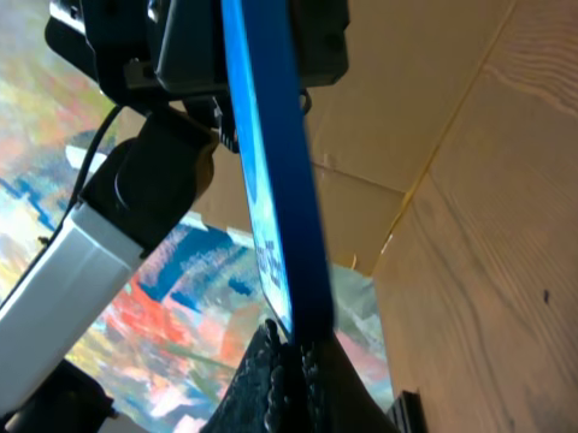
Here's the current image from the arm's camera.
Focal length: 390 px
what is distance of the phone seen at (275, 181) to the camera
7.3 cm
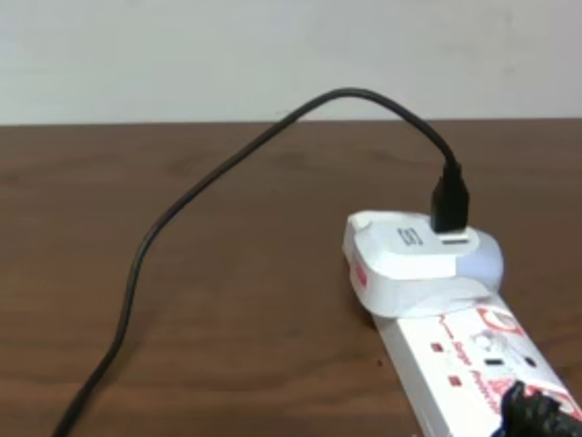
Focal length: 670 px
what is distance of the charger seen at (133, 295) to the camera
38.3 cm
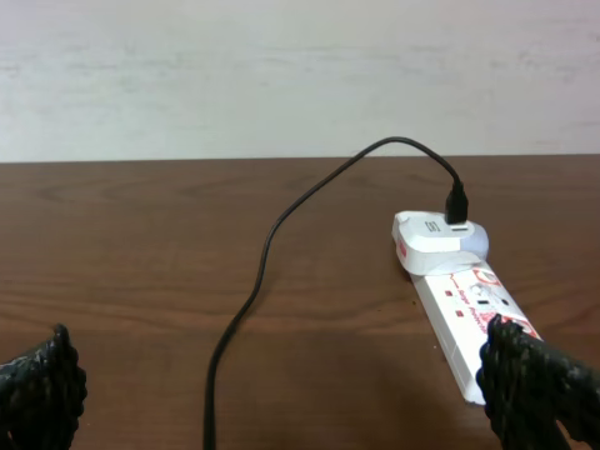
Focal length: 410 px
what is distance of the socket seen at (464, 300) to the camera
31.1 cm
